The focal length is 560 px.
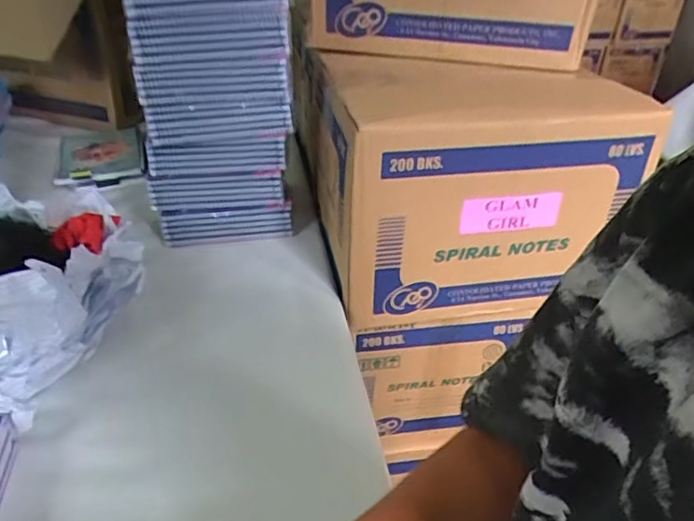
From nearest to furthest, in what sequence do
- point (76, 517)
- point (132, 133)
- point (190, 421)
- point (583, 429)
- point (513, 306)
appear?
1. point (583, 429)
2. point (76, 517)
3. point (190, 421)
4. point (513, 306)
5. point (132, 133)

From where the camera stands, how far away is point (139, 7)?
68.6 centimetres

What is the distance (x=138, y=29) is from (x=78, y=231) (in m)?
0.261

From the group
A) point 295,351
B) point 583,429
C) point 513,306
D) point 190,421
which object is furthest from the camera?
point 513,306

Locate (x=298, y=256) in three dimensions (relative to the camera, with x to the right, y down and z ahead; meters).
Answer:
(-0.074, -0.007, 0.867)

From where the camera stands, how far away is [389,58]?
0.842m

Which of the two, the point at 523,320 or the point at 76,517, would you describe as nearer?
the point at 76,517

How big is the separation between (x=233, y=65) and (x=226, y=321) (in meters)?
0.329

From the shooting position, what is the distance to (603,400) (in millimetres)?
219

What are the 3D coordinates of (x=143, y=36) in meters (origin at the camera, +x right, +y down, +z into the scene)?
(-0.253, -0.278, 0.696)

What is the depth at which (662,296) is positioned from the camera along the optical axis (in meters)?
0.206

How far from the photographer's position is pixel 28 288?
0.554 metres

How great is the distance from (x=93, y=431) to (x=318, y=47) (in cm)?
63.0

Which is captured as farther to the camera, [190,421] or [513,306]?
[513,306]

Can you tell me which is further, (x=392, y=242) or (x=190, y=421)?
(x=392, y=242)

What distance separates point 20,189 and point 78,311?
52.3 centimetres

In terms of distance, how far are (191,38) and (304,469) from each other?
513 millimetres

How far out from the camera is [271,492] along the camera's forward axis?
0.531m

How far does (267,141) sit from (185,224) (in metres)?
0.185

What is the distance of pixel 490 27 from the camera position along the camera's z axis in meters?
0.798

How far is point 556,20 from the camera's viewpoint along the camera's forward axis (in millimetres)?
787

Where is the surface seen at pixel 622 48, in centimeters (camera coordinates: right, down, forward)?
(112.8, -86.8, 229.0)

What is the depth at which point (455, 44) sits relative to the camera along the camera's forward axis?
0.821 meters
